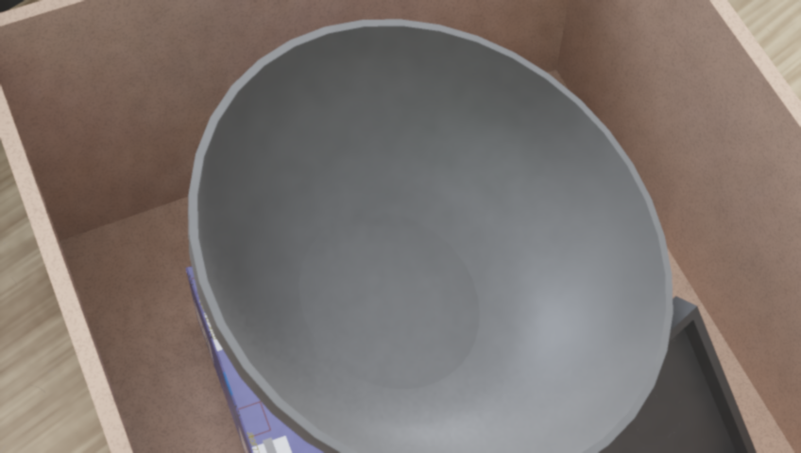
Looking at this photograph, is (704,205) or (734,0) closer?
(704,205)

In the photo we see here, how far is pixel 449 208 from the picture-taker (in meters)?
0.582

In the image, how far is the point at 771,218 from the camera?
60.4cm

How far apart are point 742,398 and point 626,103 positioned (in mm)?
158

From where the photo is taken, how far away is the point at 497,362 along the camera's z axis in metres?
0.557

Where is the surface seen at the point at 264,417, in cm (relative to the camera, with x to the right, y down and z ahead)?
(-6.0, 8.4, 60.9)

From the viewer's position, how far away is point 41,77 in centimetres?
61.0

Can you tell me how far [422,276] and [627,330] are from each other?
0.085 metres

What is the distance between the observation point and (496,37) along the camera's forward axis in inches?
28.72

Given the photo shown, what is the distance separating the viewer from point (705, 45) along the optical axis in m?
0.606

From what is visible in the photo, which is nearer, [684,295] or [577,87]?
[684,295]

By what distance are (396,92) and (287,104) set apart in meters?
0.049

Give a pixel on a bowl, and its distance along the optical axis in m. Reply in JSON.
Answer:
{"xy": [427, 247], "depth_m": 0.572}

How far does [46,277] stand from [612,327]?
307mm

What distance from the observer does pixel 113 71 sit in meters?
0.627

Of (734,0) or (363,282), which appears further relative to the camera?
(734,0)

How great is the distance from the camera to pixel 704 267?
0.685m

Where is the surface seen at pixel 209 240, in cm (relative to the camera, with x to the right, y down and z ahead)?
(-7.0, 0.5, 50.7)
